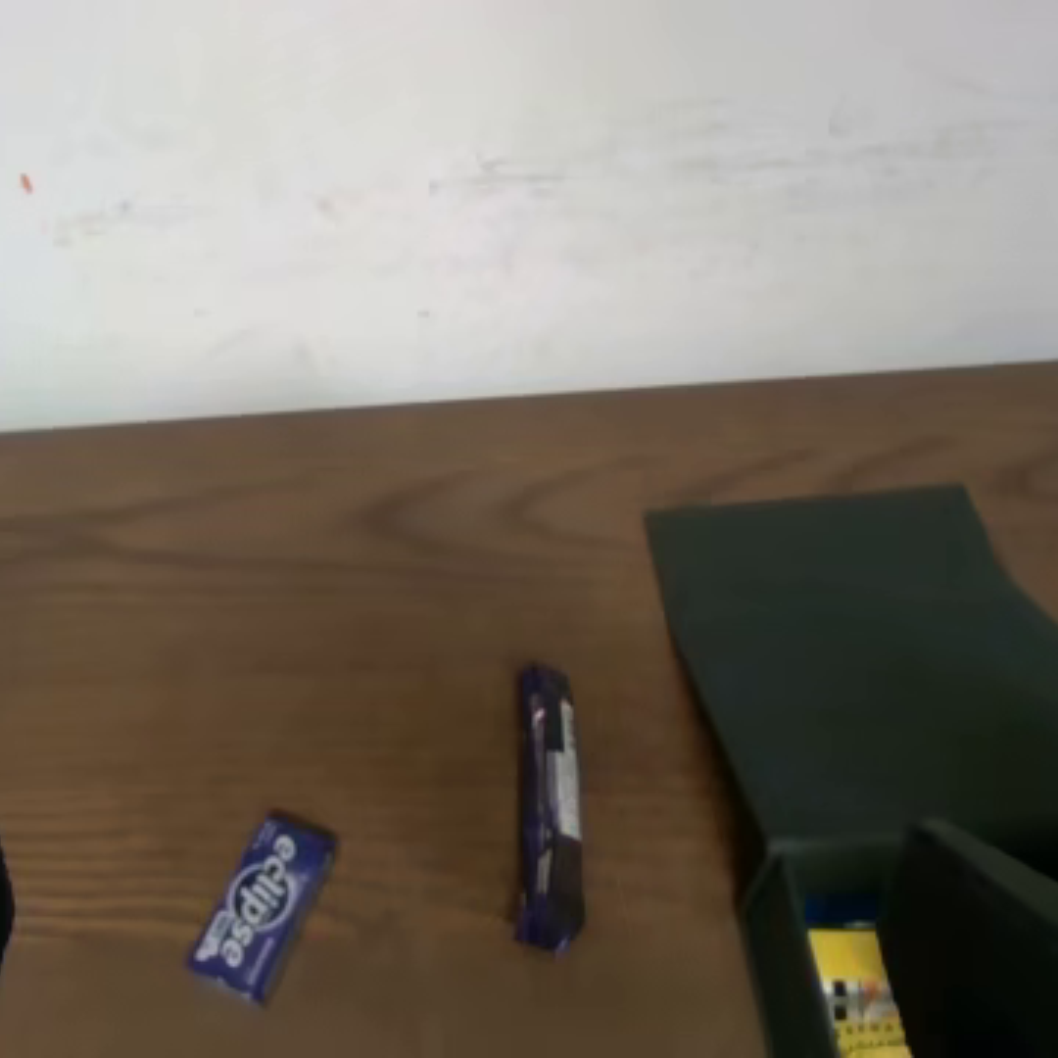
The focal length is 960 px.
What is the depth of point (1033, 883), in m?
0.077
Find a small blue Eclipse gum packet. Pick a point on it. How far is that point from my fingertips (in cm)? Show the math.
Where the fingertips would meet: at (427, 868), depth ≈ 9.5 cm
Small blue Eclipse gum packet: at (248, 936), depth ≈ 43.1 cm
Ahead = object depth - fingertip depth = 43.1 - 9.5 = 33.6 cm
Right of the fingertips ≈ -8.5 cm
Down from the fingertips ≈ 15.0 cm
Total distance = sqrt(ahead^2 + right^2 + down^2) = sqrt(33.6^2 + (-8.5)^2 + 15.0^2) = 37.8 cm
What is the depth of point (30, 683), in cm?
54.9
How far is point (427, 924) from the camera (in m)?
0.452
